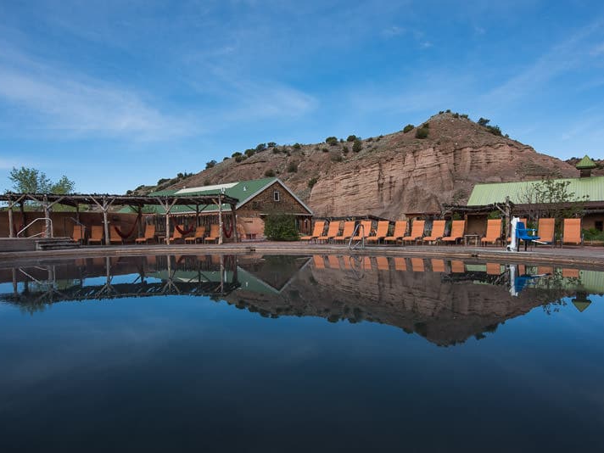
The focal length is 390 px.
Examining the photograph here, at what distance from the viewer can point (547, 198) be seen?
1970 centimetres

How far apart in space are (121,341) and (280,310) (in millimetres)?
2138

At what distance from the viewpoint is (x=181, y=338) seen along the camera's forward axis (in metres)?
4.32

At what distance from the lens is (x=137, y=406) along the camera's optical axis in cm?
274

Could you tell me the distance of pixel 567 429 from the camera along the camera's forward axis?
8.02 ft

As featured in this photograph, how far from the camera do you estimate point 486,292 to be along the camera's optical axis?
665 centimetres

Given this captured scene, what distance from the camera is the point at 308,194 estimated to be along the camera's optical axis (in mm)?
43568

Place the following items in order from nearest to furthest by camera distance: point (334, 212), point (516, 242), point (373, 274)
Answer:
1. point (373, 274)
2. point (516, 242)
3. point (334, 212)

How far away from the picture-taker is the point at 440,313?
521 centimetres

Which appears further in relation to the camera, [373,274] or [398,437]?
[373,274]

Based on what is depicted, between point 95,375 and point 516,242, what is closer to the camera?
point 95,375

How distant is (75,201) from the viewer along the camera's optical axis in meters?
20.0

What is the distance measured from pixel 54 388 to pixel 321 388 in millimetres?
2125

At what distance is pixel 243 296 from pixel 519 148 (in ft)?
114

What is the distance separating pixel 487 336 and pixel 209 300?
4.11 meters

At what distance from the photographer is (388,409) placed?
2.70 metres

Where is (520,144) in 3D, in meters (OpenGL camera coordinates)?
(19.43, 7.29, -35.57)

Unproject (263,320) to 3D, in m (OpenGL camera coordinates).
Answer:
(-0.51, -1.22, -5.11)

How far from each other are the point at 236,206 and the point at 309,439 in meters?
24.9

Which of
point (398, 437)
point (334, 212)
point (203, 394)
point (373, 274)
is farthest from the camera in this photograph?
point (334, 212)

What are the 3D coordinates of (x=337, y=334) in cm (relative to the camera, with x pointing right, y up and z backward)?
(39, -120, -437)

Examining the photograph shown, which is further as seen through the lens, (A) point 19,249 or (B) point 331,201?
(B) point 331,201

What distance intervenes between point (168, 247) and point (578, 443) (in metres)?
16.2
